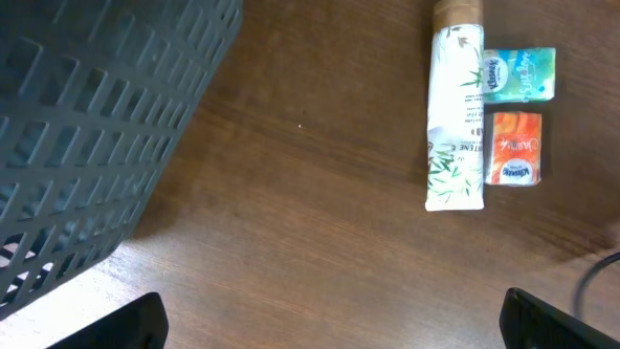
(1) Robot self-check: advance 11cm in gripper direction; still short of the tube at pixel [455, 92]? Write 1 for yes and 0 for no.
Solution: 1
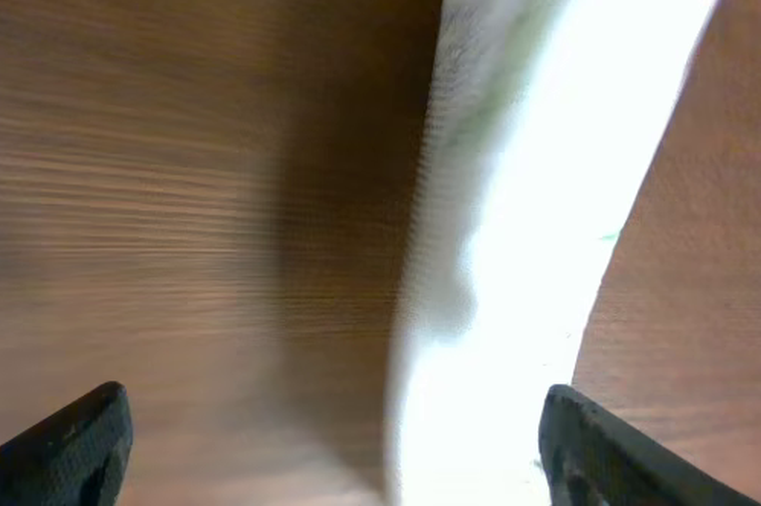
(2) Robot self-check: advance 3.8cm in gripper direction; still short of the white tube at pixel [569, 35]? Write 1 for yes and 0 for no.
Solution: 1
